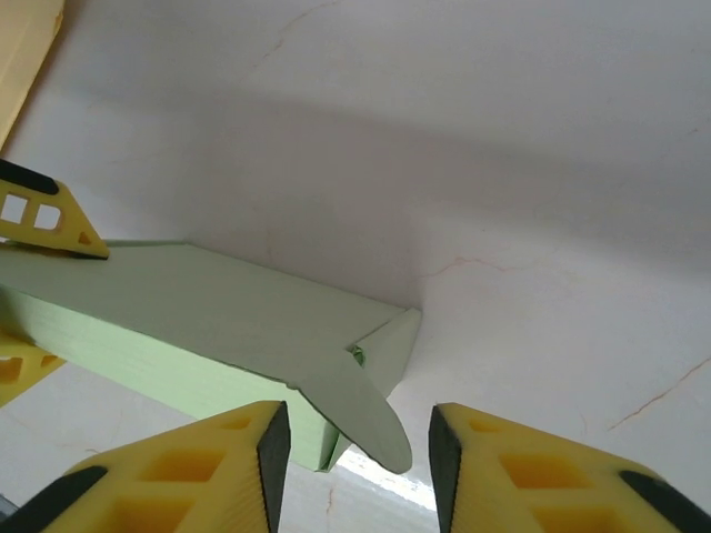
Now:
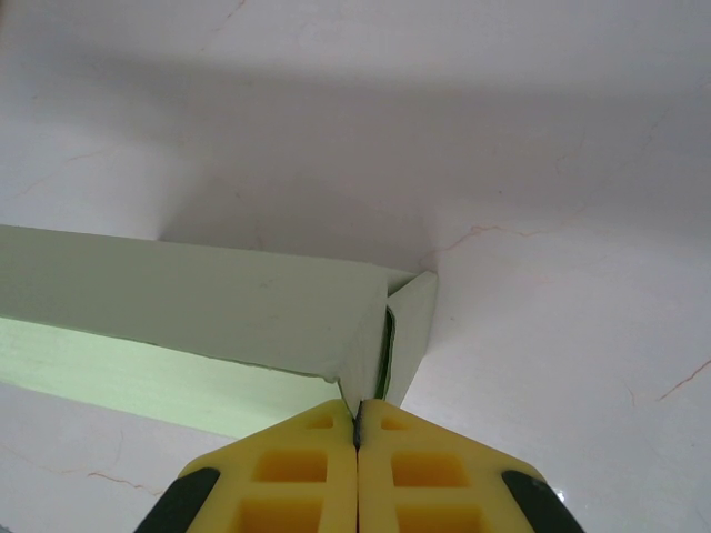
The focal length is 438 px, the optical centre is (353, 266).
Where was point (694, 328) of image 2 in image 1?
[644, 367]
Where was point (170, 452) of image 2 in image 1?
hidden
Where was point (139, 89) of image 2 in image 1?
[181, 108]
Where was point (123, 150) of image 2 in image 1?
[161, 159]
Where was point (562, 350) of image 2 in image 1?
[526, 376]
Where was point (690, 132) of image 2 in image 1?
[650, 195]
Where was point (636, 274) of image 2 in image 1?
[596, 314]
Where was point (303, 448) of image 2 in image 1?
on the gripper
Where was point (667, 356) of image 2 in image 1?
[618, 391]
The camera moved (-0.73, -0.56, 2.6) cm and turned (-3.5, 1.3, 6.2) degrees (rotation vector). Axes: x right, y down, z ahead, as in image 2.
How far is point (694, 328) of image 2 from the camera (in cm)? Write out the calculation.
Match in image 1: (644, 367)
Lens distortion: small
Without the rotation = (644, 367) rotated by (3.5, -1.3, -6.2) degrees = (635, 307)
Shift in x = 635 − 694 = -59 px
Pixels from centre = 635 − 353 = 282 px
Depth = (focal length × move right − pixels from centre × move ahead) / shift = (438 × (-0.73) − 282 × 2.6) / (-59) = (-319.74 − 733.2) / (-59) = -1052.94 / (-59) = 17.8 cm
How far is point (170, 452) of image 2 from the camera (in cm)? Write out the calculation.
Match in image 1: hidden, so can't triangulate
Depth ≈ 24.9 cm
